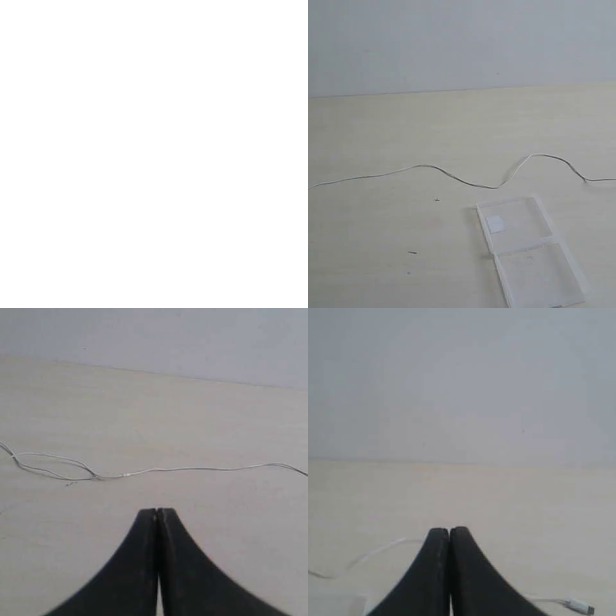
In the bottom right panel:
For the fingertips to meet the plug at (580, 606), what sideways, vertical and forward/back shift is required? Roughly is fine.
Right: 156 millimeters, then down: 218 millimeters, then forward: 200 millimeters.
